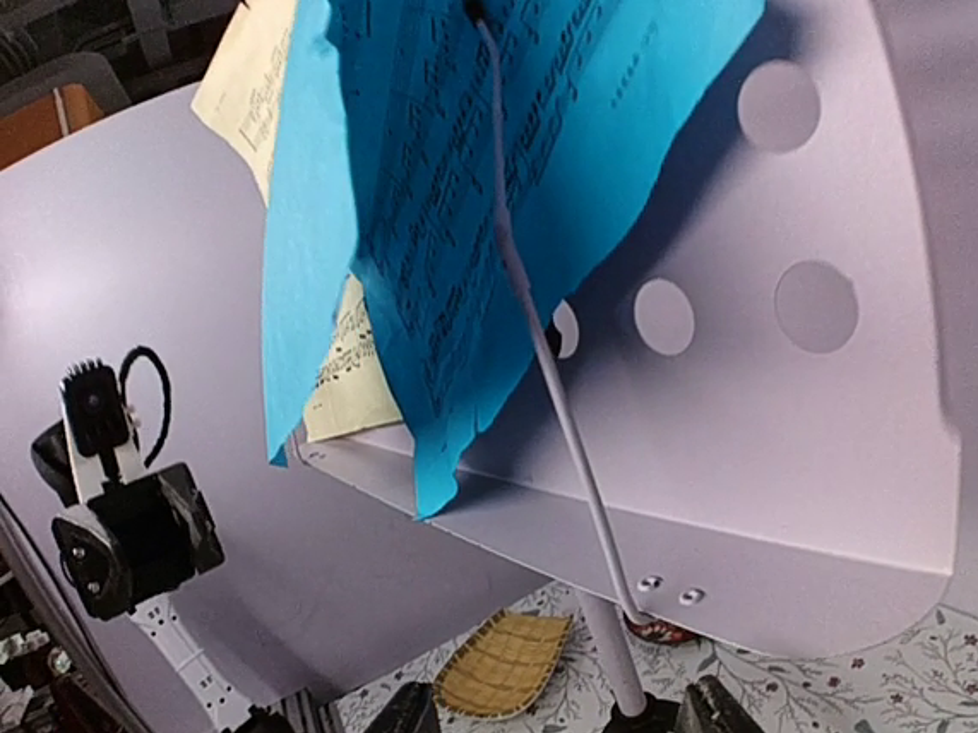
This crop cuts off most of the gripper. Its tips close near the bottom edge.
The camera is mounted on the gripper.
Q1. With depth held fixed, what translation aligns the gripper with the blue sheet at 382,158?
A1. Move 7.1 centimetres left and 8.7 centimetres up.

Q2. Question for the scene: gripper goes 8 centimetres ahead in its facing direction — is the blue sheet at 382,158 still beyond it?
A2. yes

